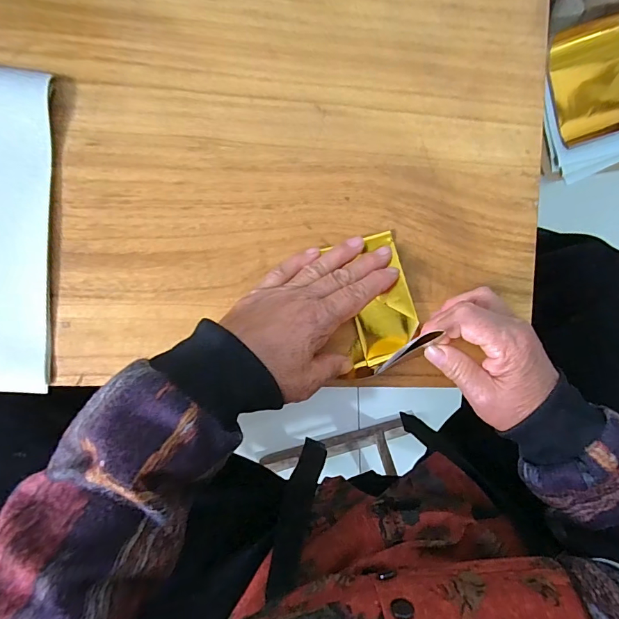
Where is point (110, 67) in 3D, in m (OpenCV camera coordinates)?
(-0.135, -0.169, 0.338)

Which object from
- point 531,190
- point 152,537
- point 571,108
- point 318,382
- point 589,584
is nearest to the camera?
point 589,584

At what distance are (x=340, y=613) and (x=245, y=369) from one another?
0.144 m

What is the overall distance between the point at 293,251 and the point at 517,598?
0.884ft

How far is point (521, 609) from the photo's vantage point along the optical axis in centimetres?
18.5

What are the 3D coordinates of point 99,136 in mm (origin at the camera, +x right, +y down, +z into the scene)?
(-144, -120, 336)

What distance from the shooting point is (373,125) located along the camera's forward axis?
33.5 cm

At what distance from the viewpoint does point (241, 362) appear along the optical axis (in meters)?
0.255

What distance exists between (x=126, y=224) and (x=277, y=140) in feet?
0.422

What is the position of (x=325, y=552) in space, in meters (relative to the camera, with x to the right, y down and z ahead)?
(0.014, 0.185, 0.299)

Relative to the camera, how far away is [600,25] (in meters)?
0.765

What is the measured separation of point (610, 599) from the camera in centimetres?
17.4

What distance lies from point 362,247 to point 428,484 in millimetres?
225

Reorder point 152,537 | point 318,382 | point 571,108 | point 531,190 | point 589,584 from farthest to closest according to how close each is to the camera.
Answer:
1. point 571,108
2. point 531,190
3. point 318,382
4. point 152,537
5. point 589,584

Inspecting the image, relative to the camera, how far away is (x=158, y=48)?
1.116 feet

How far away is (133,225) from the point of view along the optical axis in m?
0.338

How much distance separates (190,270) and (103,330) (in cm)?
7.7

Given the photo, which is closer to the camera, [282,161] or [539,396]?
[539,396]

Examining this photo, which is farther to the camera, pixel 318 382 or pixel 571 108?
pixel 571 108

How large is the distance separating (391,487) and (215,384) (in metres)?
0.202

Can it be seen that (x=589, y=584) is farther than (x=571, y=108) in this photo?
No

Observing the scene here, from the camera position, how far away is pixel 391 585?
215mm

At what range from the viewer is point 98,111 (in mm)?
338
